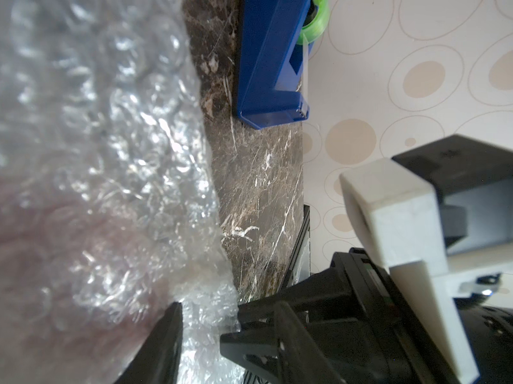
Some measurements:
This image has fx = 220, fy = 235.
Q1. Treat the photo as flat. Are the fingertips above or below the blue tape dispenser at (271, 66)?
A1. below

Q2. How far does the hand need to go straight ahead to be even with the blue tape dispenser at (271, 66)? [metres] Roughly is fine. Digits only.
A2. 0.16

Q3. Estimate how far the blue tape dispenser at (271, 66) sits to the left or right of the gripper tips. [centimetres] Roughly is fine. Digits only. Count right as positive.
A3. 4

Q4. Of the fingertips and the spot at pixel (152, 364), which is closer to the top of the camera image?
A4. the fingertips

